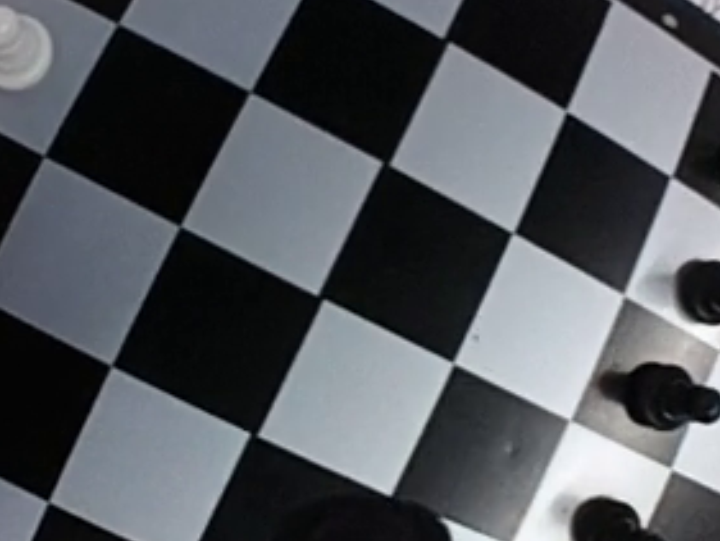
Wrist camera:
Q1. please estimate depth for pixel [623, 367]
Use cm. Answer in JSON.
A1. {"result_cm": 19.7}

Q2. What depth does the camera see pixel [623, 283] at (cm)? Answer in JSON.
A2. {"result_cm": 19.7}

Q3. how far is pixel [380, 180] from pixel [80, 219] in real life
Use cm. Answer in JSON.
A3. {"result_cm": 6.3}

